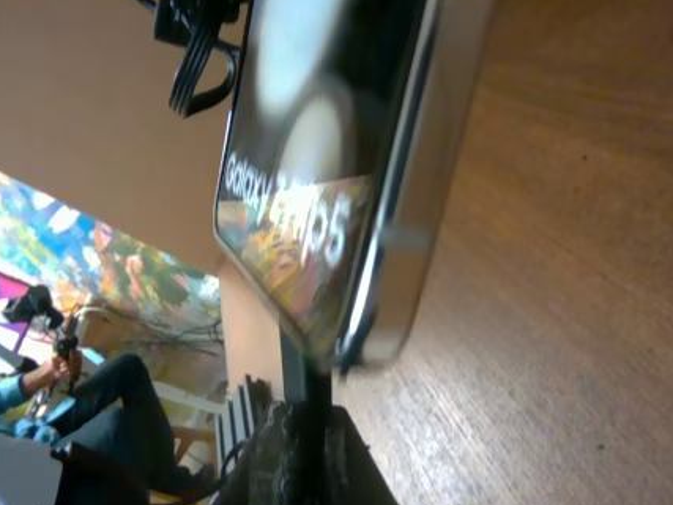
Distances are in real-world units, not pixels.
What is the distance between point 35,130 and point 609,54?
669 mm

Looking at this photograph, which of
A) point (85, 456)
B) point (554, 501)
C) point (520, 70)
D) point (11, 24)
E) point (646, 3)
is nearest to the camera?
point (554, 501)

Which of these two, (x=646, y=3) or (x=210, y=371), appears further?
(x=210, y=371)

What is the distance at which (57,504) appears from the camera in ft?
0.81

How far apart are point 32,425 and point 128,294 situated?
67.0 cm

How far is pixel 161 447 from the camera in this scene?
154.8 centimetres

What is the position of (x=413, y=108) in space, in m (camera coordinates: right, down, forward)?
(0.007, -0.013, 0.048)

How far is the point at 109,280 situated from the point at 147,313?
0.21 m

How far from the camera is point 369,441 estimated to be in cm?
33.3

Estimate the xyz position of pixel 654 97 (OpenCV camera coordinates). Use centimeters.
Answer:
(16.7, -8.1, 27.0)

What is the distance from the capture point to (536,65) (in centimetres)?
36.5

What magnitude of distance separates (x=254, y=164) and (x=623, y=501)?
0.20 m

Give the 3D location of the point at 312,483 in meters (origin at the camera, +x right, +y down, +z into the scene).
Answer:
(-0.003, 0.034, 0.075)

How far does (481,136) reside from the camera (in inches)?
14.94

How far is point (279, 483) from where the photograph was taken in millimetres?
65

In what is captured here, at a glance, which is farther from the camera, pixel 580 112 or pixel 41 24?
pixel 41 24

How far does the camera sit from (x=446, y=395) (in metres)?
0.30

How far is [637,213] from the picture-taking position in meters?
0.25

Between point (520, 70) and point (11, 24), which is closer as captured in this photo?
point (520, 70)

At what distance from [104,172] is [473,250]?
0.57 metres

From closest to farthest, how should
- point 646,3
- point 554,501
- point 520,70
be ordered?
point 554,501, point 646,3, point 520,70

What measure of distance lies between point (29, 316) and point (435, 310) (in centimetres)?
209.7

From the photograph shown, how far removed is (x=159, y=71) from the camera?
66.1 centimetres
